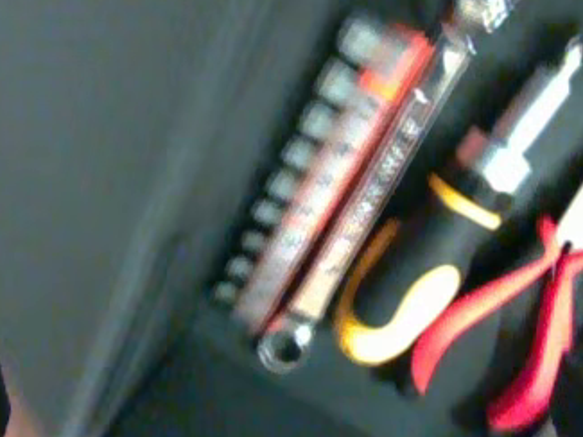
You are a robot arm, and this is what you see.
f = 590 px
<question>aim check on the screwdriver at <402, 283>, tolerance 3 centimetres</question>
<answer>Nope.</answer>
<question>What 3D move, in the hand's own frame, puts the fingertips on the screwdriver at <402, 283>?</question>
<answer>4.0 centimetres to the right, 4.4 centimetres down, 8.5 centimetres forward.</answer>
